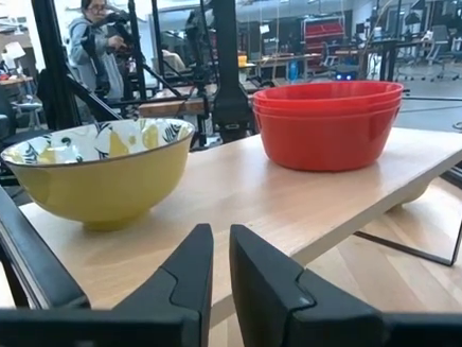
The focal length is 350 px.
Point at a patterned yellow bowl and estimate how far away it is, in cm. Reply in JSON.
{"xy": [99, 170], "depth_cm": 16.7}
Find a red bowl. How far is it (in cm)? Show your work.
Pixel: (337, 143)
Edge pixels: (263, 143), (387, 138)
Span in pixels = √((387 - 263)² + (143 - 138)²) = 124 px
Physical span ≈ 9.6 cm
Distance from the camera = focal length × physical span / span in pixels = 350 × 9.6 / 124 = 27.1 cm
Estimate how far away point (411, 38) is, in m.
3.629
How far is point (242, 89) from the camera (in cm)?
69.7
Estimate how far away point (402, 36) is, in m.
3.633
